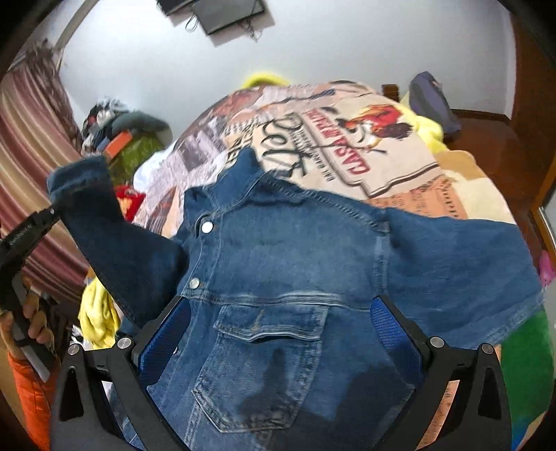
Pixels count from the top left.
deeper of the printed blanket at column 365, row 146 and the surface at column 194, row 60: surface at column 194, row 60
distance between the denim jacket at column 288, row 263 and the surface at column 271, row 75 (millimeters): 1397
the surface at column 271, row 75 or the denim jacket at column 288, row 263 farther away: surface at column 271, row 75
